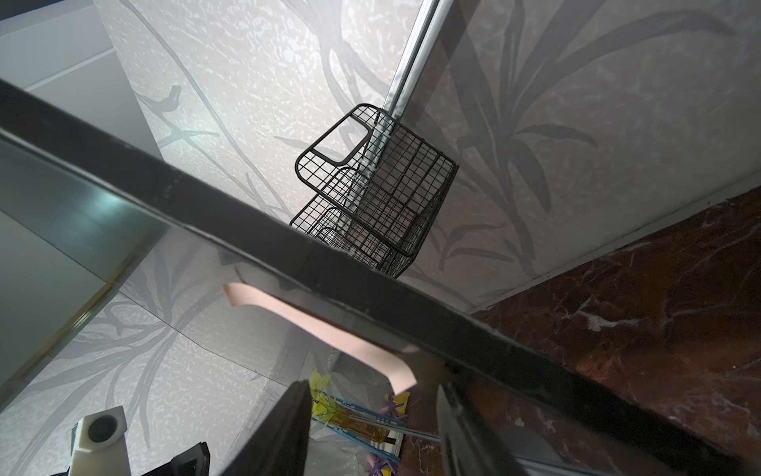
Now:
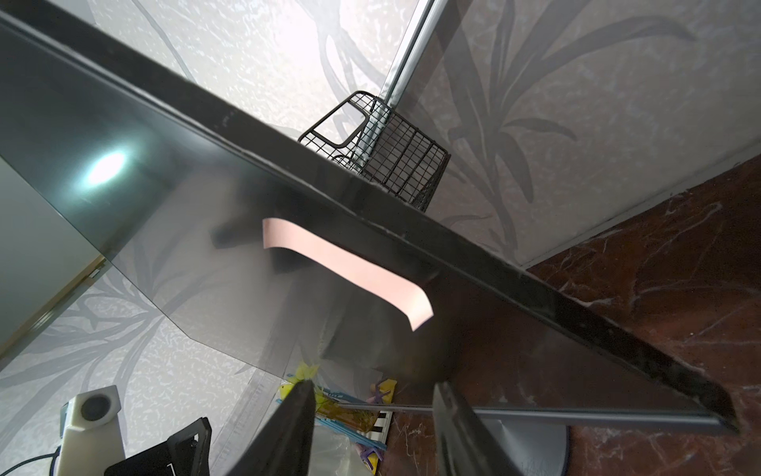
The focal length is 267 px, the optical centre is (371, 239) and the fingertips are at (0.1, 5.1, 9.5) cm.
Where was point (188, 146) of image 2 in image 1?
[140, 210]
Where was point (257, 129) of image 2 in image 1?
[203, 196]
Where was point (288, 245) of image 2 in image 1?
[255, 303]
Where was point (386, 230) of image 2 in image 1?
[346, 306]
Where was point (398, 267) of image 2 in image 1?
[370, 335]
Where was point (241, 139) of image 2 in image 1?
[182, 211]
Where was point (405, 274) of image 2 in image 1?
[378, 342]
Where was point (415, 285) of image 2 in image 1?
[391, 353]
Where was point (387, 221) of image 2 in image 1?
[348, 295]
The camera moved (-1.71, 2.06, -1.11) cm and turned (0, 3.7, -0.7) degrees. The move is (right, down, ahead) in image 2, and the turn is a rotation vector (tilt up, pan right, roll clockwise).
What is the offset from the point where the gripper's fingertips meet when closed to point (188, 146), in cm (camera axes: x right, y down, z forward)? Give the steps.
In image 1: (140, 210)
Lens distortion: small
With the camera's turn undone = (140, 210) rotated by (0, -3.7, 0.7) degrees = (108, 205)
Disparity in x = 108 − 188 = -80 px
Pixels from centre = 108 − 371 = -263 px
Depth = (focal length × move right − pixels from centre × move ahead) ÷ disparity = (267 × (-1.71) − (-263) × (-1.11)) ÷ (-80) = (-456.57 − 291.93) ÷ (-80) = -748.5 ÷ (-80) = 9.4 cm
Right of the camera ≈ -6.4 cm
Down from the camera ≈ -3.0 cm
Offset = (right, down, depth) − fingertips = (-6.4, -3.0, 9.4) − (0.1, 5.1, 9.5) = (-6.5, -8.1, -0.1) cm
Between the fingers? no
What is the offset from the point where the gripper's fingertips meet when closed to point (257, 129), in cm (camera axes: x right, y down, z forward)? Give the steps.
In image 1: (203, 196)
Lens distortion: small
With the camera's turn undone = (203, 196) rotated by (0, -3.7, 0.7) degrees = (178, 192)
Disparity in x = 178 − 257 = -79 px
Pixels from centre = 178 − 371 = -193 px
Depth = (focal length × move right − pixels from centre × move ahead) ÷ disparity = (267 × (-1.71) − (-193) × (-1.11)) ÷ (-79) = (-456.57 − 214.23) ÷ (-79) = -670.8 ÷ (-79) = 8.5 cm
Right of the camera ≈ -3.6 cm
Down from the camera ≈ -3.3 cm
Offset = (right, down, depth) − fingertips = (-3.6, -3.3, 8.5) − (0.1, 5.1, 9.5) = (-3.7, -8.4, -1.0) cm
Between the fingers? no
